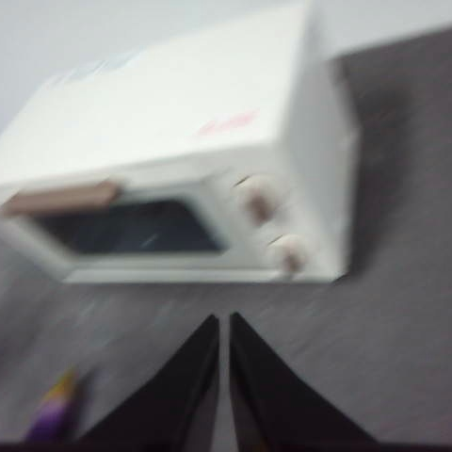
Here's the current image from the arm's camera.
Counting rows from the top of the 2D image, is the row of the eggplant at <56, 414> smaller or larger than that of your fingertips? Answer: larger
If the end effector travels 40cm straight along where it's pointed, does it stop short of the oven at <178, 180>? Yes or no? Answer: no
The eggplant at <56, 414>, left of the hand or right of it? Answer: left
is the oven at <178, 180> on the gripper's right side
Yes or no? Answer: no
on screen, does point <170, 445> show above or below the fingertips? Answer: below
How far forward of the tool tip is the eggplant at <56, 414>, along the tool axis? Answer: 9.2in
